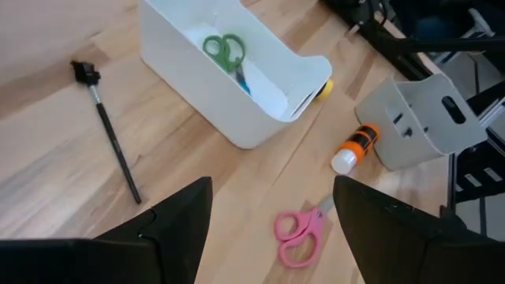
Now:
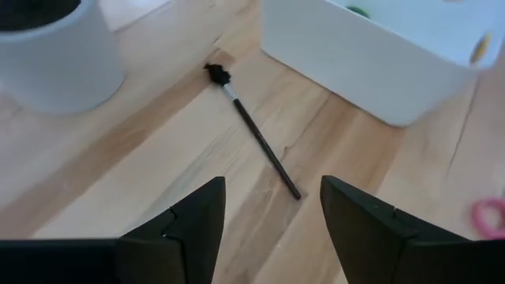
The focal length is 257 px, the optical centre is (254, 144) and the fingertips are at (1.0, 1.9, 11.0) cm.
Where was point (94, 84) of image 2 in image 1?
out of view
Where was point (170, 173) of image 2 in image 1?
[7, 169]
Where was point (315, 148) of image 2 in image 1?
[167, 159]
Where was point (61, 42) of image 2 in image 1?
out of view
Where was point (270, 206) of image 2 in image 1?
[111, 208]
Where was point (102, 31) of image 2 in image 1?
out of view
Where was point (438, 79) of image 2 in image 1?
[263, 123]
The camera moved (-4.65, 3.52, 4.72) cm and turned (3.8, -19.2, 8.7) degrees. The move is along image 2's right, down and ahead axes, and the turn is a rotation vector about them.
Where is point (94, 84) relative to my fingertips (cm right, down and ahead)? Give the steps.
In image 1: out of view, so can't triangulate
Estimated depth ≈ 20.7 cm
Right of the camera ≈ -13.1 cm
Down from the camera ≈ -4.9 cm
From the fingertips = (right, down, depth) - fingertips = (-13.1, -4.9, 20.7) - (1.0, 1.9, 11.0) = (-14.1, -6.8, 9.7) cm
Would the fingertips close on that exact spot? no
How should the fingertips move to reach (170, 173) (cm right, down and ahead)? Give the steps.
In image 1: (7, 169)
Lens distortion: small
Without the rotation = (7, 169) rotated by (-3.8, 19.2, -8.7) degrees = (140, 204)
Shift in y = 204 - 173 = 31 px
Pixels from centre = 204 - 144 = 60 px
Depth = (focal length * move down - pixels from centre * move ahead) / shift = (257 * 3.52 - 60 * 4.72) / 31 = (904.64 - 283.2) / 31 = 621.44 / 31 = 20.0 cm
Right of the camera = (x - centre x) * depth / focal length = (170 - 254) * 20.0 / 257 = -6.5 cm
Down from the camera = (y - centre y) * depth / focal length = (173 - 144) * 20.0 / 257 = 2.3 cm
From the fingertips = (right, down, depth) - fingertips = (-6.5, 2.3, 20.0) - (1.0, 1.9, 11.0) = (-7.5, 0.4, 9.0) cm
Would the fingertips close on that exact spot? no
